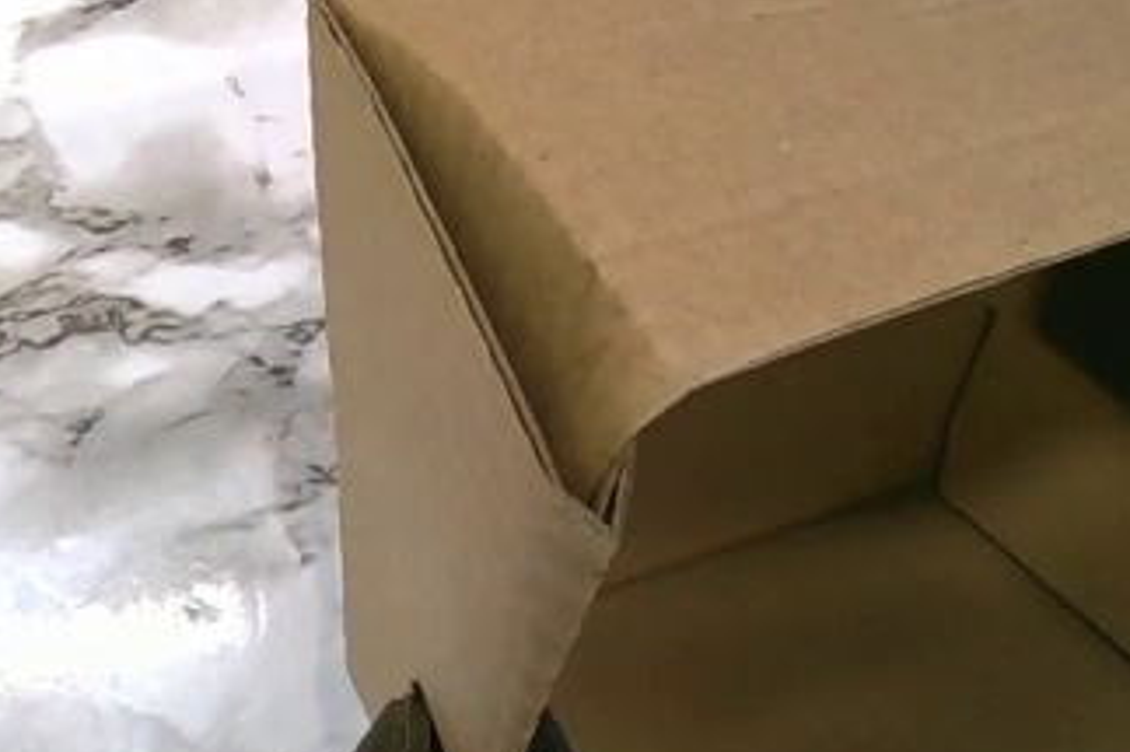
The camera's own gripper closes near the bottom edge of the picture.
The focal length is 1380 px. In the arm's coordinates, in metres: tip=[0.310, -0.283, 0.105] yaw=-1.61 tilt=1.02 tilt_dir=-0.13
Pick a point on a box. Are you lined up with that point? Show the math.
Box: at (708, 187)
Spot straight below the gripper: (420, 748)
Error right in the image: about 0.010 m
Error up in the image: about 0.037 m
Image right, in the arm's axes = (cos(yaw), sin(yaw)) = (cos(-1.61), sin(-1.61)) = (-0.039, -0.999)
Image up, in the arm's axes = (-sin(yaw), cos(yaw)) = (0.999, -0.039)
Move = error right * image right + error up * image up = 0.010 * (-0.039, -0.999) + 0.037 * (0.999, -0.039) = (0.037, -0.011) m
Target = tip + move = (0.310, -0.283) + (0.037, -0.011) = (0.347, -0.294) m
Distance to move = sqrt(0.037^2 + (-0.011)^2) = 0.039 m
Lined up (within 0.02 m)? 0.039 >= 0.02, so no
